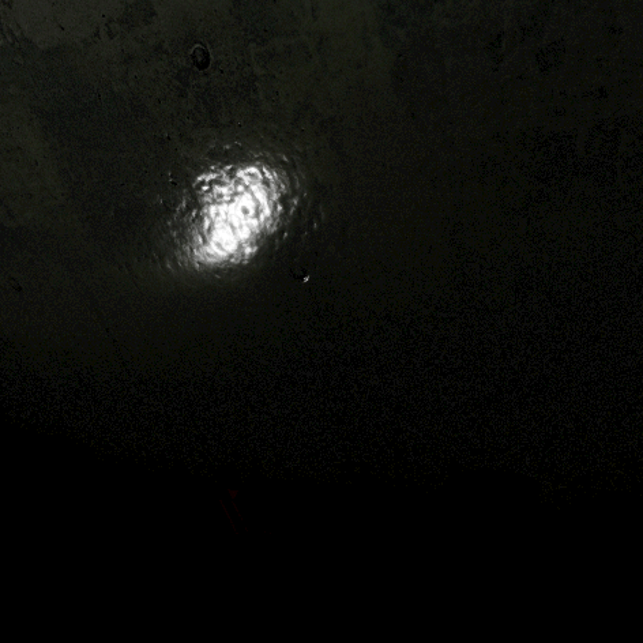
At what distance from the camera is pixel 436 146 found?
0.77 m

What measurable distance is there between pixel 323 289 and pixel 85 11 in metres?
0.76

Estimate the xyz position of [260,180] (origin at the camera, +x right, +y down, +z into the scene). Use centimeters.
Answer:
(-13, -32, 93)

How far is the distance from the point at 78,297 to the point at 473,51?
50.9 inches

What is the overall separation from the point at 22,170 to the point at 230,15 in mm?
766

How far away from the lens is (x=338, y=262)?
985 mm

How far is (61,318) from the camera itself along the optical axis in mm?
1487

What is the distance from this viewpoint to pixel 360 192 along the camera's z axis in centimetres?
87

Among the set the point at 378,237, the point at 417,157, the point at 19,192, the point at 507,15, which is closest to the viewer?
the point at 507,15

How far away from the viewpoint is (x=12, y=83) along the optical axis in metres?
1.02

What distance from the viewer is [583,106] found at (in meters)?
0.65

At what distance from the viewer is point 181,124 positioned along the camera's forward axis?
3.03 ft

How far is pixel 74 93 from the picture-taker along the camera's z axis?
3.20 feet

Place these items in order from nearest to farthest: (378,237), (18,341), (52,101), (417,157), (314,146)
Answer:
(417,157) < (314,146) < (378,237) < (52,101) < (18,341)

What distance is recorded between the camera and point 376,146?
80cm

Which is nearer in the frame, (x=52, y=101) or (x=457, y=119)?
(x=457, y=119)

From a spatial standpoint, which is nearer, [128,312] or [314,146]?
[314,146]

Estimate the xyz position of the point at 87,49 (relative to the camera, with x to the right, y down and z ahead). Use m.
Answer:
(-0.50, -0.59, 0.90)

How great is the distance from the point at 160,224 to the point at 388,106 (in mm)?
652

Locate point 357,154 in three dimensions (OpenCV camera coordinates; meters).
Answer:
(0.07, -0.33, 0.83)

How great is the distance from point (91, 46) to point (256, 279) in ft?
2.00

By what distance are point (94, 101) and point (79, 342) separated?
85 cm

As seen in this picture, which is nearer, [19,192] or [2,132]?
[2,132]
